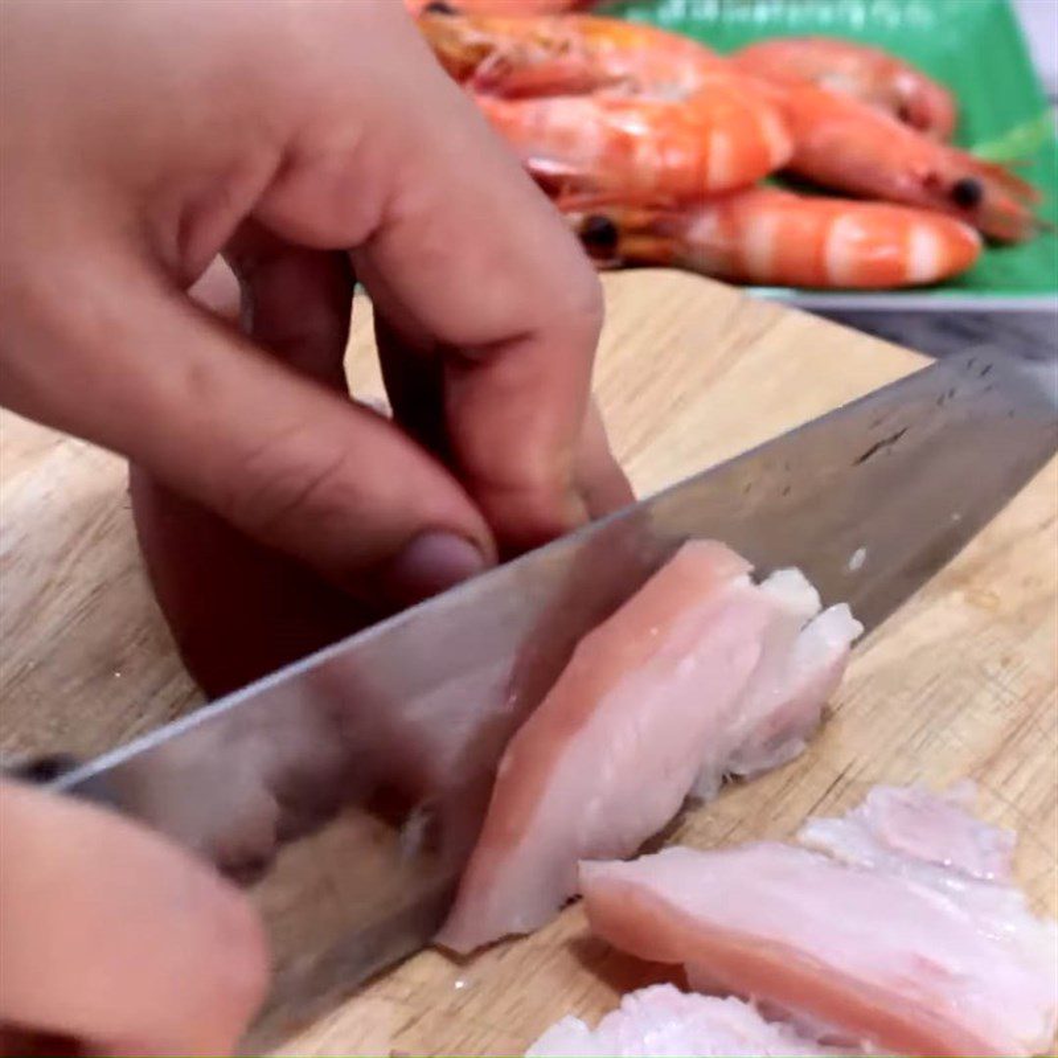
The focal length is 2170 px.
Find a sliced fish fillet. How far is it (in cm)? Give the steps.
Location: (644, 732)
Opposite edges: (438, 938), (799, 577)
Size in pixels = √((799 − 438)² + (938 − 577)²) = 511 px
True size ≈ 6.7 cm
Distance = focal length × true size ÷ size in pixels = 2170 × 6.7 ÷ 511 = 28.5 cm
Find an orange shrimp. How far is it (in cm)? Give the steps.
Location: (786, 242)
Opposite edges: (575, 230), (980, 246)
Size in pixels = √((980 − 575)² + (246 − 230)²) = 405 px
True size ≈ 9.2 cm
Distance = focal length × true size ÷ size in pixels = 2170 × 9.2 ÷ 405 = 49.3 cm
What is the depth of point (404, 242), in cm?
27.2
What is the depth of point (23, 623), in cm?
32.3
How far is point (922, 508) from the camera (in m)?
0.323
